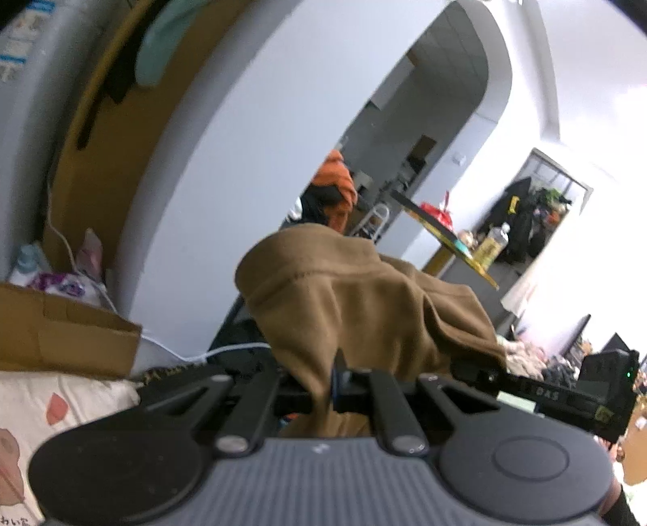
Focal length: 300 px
What distance is pixel (399,110) from the camera at?
[A] 27520 millimetres [B] 13271 millimetres [C] 3086 millimetres [D] 6400 millimetres
[C] 3086 millimetres
what depth is pixel (214,223) at
[A] 919 millimetres [B] 475 millimetres
[B] 475 millimetres
Going by depth from the camera, is pixel (223,179) the nearer one relative to pixel (371,134)?
[A] Yes [B] No
[A] Yes
